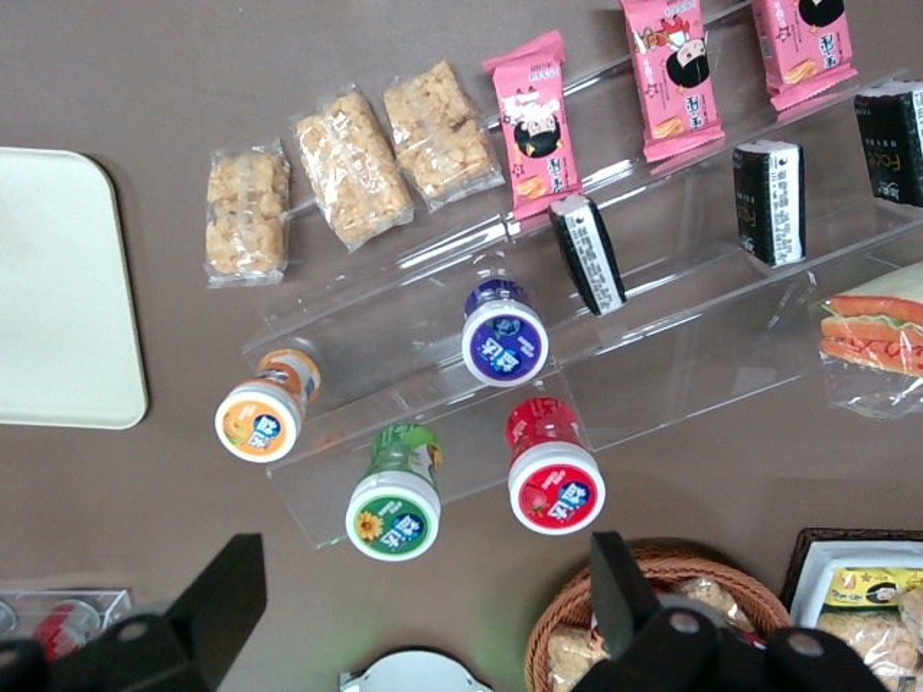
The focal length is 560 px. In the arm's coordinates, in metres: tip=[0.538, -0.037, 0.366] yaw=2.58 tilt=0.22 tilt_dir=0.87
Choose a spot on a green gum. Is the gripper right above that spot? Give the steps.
Green gum: at (395, 503)
Going straight down, the gripper lands at: (467, 289)
Error right in the image ≈ -0.039 m
Error up in the image ≈ -0.092 m
Image right, in the arm's axes = (cos(yaw), sin(yaw)) = (cos(2.58), sin(2.58)) = (-0.846, 0.533)
Image up, in the arm's axes = (-sin(yaw), cos(yaw)) = (-0.533, -0.846)
Move = error right · image right + error up · image up = -0.039 · (-0.846, 0.533) + (-0.092) · (-0.533, -0.846) = (0.082, 0.057) m
Target = tip + move = (0.538, -0.037) + (0.082, 0.057) = (0.620, 0.020) m
Distance to move = √(0.082² + 0.057²) = 0.100 m
Lined up (within 0.02 m)? 0.100 ≥ 0.02, so no
